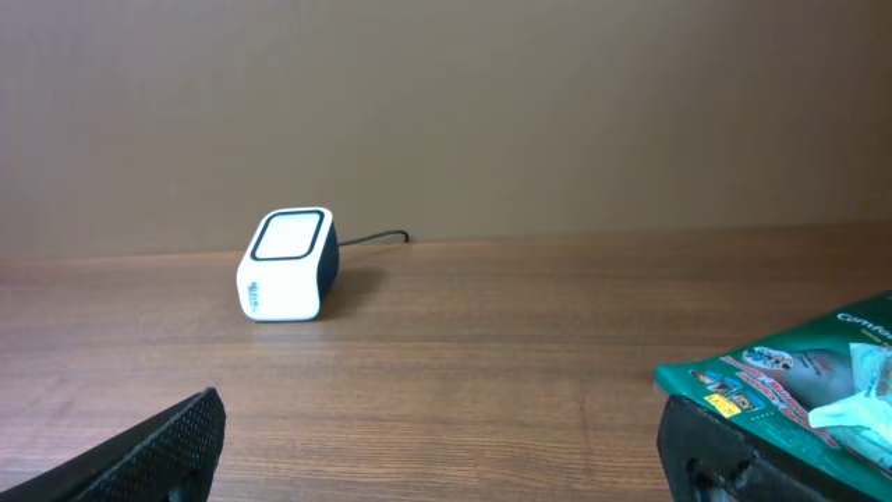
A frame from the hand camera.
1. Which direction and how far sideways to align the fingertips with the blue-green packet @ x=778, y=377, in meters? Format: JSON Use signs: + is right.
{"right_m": 0.248}
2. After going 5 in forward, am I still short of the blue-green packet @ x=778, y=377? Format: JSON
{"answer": true}
